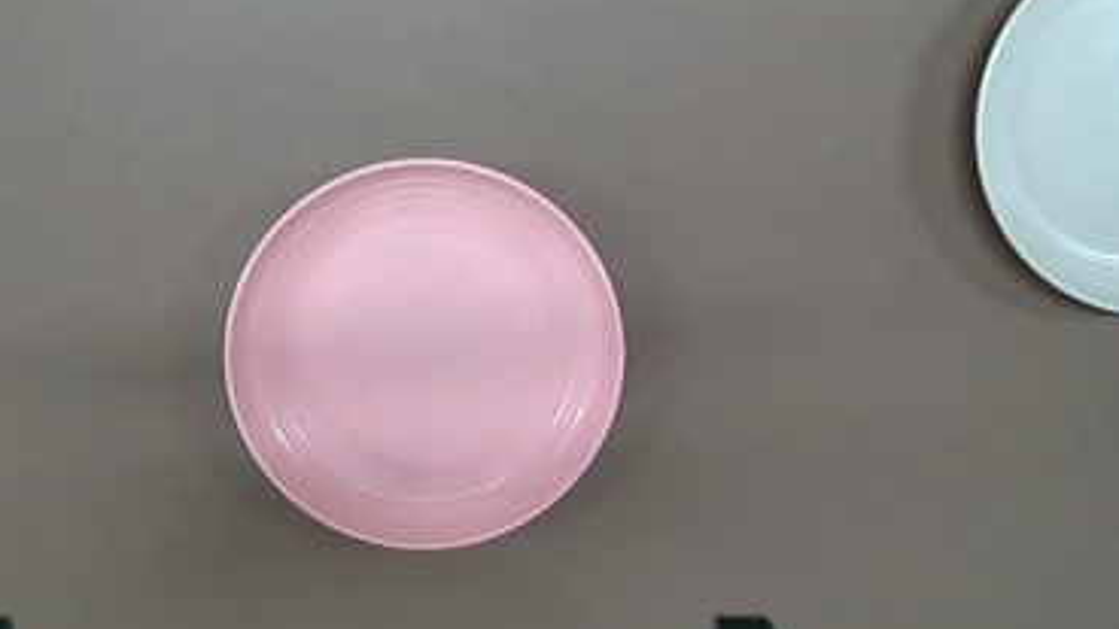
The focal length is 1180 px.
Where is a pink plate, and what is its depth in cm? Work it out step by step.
Position in the image: (421, 354)
Edges: (226, 355), (621, 355)
Apparent size = 621 - 226 = 395 px
True size ≈ 19.6 cm
Distance = focal length × true size / apparent size = 1180 × 19.6 / 395 = 58.6 cm
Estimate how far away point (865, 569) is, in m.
0.628
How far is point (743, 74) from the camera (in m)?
0.597
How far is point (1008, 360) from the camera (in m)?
0.617
